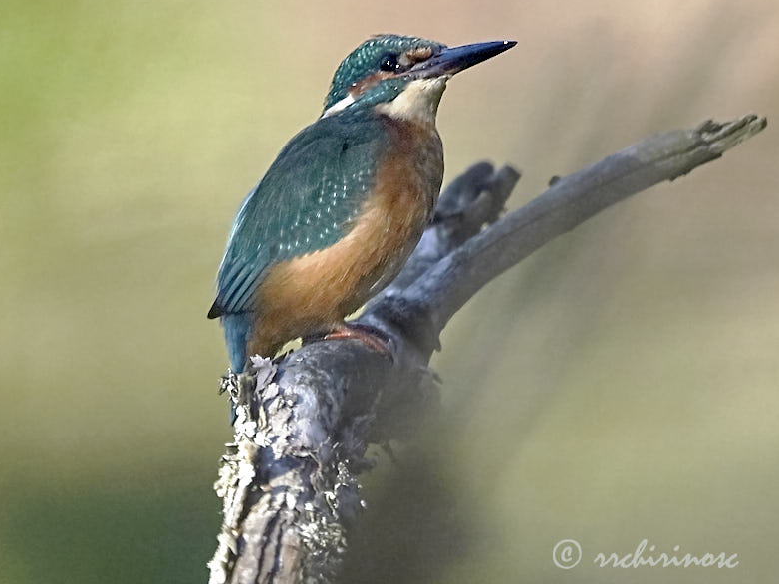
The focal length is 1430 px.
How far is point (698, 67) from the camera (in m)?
0.537
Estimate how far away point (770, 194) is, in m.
0.519
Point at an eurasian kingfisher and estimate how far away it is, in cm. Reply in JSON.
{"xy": [341, 198], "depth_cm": 48.7}
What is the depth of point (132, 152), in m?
0.578
